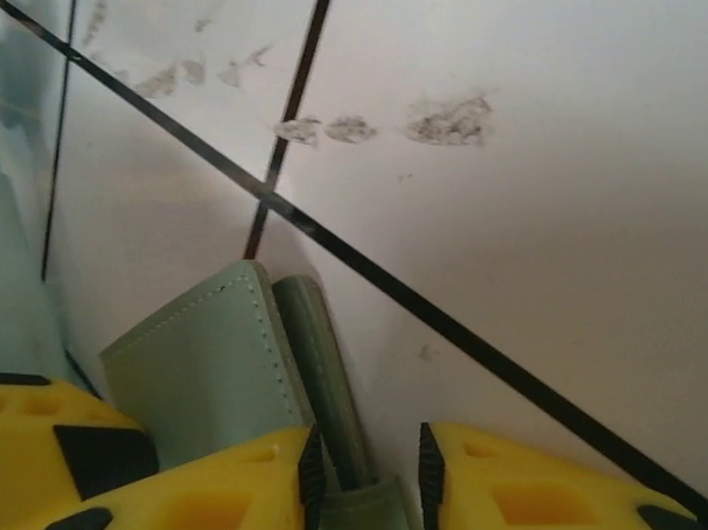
[request] Would the spot at <425, 104> be more than 6in from the camera in this shot? Return a boolean.
[reply] False
[request] Not the pixel distance, the real one: how far is the spot at <129, 454> from the spot at <66, 405>? I need it in inches. Number only.
[reply] 0.9
[request] I'd like the distance from the camera to the spot at <421, 272>. I need it in inches. Number only.
[reply] 3.6
[request] the spot at <308, 208> vs the spot at <629, 409>, which is further away
[reply] spot at <308, 208>
[request] Which is nearest the camera out of the spot at <413, 178> and the spot at <66, 405>?
[reply] spot at <413, 178>
